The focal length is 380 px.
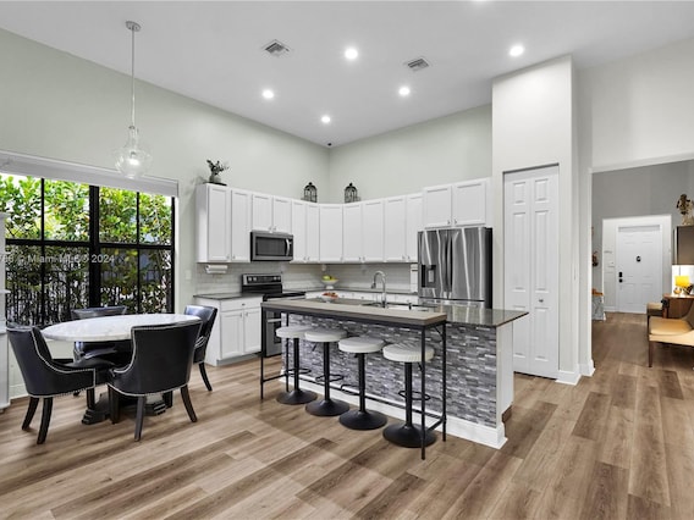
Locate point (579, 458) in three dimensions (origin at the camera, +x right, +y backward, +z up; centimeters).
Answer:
(153, -245, -130)

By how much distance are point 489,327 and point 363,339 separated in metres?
0.98

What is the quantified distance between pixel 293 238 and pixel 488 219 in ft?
9.39

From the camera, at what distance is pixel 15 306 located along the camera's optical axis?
12.3 ft

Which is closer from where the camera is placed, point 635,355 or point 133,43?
point 133,43

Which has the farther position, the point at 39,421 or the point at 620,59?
the point at 620,59

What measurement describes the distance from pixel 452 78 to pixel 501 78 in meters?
0.55

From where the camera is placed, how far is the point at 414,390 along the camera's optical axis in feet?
10.0

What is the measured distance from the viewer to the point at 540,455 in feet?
8.17

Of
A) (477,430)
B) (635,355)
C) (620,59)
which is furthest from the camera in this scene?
(635,355)

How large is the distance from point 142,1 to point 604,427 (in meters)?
5.06

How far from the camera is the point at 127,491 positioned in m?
2.15

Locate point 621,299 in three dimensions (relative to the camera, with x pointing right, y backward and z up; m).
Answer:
(6.87, -9.36, -0.99)

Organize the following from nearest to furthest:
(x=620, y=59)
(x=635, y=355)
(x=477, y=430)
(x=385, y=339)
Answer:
(x=477, y=430) < (x=385, y=339) < (x=620, y=59) < (x=635, y=355)

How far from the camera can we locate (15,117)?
11.8 feet

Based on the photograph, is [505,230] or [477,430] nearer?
[477,430]

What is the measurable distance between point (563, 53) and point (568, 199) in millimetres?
1523

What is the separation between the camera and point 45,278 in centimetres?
391

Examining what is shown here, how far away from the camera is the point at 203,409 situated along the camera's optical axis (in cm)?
333

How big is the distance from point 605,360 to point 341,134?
5065mm

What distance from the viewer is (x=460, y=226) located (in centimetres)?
476

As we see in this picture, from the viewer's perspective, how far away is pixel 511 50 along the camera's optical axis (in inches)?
151

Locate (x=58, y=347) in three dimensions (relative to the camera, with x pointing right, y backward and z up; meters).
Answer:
(-3.04, -3.98, -0.92)
